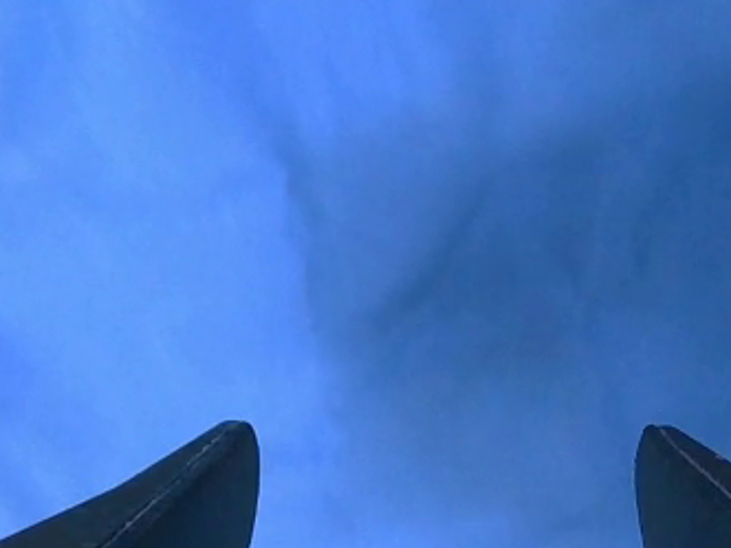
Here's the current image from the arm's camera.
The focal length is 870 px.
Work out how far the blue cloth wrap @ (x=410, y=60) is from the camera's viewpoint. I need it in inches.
7 in
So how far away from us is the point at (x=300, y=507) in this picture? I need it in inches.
8 in
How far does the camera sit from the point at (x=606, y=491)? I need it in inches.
7 in
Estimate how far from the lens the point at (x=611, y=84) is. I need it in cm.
16 cm
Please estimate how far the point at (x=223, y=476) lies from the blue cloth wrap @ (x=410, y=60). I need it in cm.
8 cm
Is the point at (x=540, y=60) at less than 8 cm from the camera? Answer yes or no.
no
